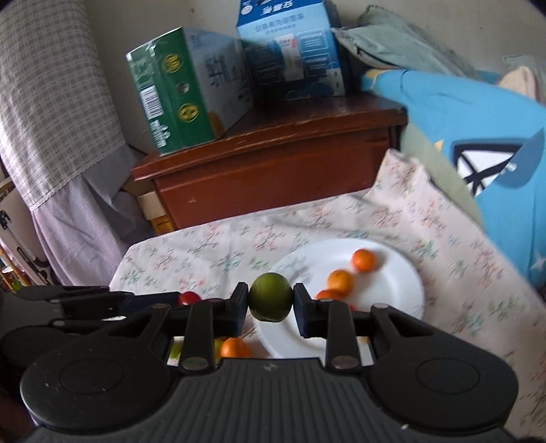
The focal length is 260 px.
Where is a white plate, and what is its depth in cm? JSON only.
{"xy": [395, 285], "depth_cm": 28.2}
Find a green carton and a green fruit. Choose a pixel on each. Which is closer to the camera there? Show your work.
Green carton: at (192, 80), depth ≈ 32.3 cm
Green fruit: at (270, 295), depth ≈ 13.3 cm
Comparison: 13.3 < 32.3
Closer to the camera: green fruit
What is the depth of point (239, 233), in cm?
45.0
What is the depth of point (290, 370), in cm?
5.4
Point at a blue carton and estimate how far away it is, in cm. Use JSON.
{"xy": [294, 56], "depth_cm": 48.3}
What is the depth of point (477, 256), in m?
0.208
